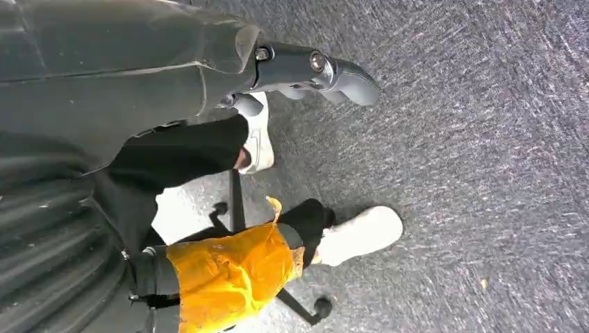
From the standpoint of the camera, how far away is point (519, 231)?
527mm

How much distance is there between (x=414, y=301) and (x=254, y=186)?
0.61 meters

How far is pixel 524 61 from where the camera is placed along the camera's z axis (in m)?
0.46

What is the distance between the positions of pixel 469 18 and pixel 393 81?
16.7 cm

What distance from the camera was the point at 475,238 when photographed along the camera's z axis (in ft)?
1.92

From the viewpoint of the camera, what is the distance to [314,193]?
0.86 metres

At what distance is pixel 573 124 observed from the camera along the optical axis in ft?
1.44

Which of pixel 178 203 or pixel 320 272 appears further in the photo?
pixel 178 203

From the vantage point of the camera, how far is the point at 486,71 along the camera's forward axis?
1.634 feet

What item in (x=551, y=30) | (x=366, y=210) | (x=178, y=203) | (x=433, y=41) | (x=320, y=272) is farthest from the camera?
(x=178, y=203)

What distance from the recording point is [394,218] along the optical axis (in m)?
0.69

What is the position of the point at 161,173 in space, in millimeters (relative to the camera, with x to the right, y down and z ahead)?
(-297, 12, 638)

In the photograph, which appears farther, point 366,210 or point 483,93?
point 366,210

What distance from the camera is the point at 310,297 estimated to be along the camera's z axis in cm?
102.3

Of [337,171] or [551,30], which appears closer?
[551,30]

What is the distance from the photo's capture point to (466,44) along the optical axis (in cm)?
50.8

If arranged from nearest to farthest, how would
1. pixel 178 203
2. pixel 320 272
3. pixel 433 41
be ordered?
1. pixel 433 41
2. pixel 320 272
3. pixel 178 203

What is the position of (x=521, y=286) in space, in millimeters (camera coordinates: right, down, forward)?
(414, 222, 549)

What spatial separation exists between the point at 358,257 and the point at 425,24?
1.913ft

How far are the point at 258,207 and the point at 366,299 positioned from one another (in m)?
0.48

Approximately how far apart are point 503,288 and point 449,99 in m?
0.38

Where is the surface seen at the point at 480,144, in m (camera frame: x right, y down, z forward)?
(0.327, -0.042, 0.533)

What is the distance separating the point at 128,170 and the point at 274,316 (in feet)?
3.00
